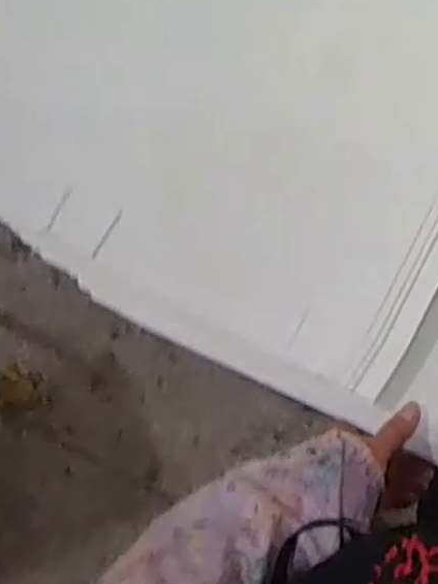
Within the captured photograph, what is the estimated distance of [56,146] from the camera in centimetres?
69.8

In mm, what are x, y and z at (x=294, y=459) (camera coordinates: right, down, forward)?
(52, 112, 523)

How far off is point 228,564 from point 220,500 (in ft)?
0.180

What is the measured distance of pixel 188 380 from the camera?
1.431 m

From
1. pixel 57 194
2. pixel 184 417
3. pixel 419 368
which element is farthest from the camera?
pixel 184 417

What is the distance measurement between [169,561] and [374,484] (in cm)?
15.0

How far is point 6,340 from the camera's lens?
149.7cm

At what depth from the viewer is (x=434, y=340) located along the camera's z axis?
0.595 metres

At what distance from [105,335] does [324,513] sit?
1003mm

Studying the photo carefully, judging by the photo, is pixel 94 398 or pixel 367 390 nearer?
pixel 367 390

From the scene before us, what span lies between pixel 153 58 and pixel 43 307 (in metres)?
0.871

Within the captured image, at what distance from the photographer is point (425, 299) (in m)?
0.596

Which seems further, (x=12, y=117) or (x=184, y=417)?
(x=184, y=417)

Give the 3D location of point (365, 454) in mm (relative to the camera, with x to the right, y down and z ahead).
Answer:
(103, 114, 542)

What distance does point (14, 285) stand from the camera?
1505mm

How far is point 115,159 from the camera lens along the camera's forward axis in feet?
2.209

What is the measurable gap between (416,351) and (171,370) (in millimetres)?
877

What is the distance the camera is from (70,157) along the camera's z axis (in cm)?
68.6

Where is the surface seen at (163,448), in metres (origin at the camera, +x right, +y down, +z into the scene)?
(-0.098, 0.284, 1.449)

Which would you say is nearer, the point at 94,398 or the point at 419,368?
the point at 419,368

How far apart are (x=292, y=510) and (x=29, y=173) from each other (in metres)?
0.376

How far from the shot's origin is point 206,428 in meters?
1.423

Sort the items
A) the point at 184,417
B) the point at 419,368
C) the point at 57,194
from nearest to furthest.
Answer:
1. the point at 419,368
2. the point at 57,194
3. the point at 184,417
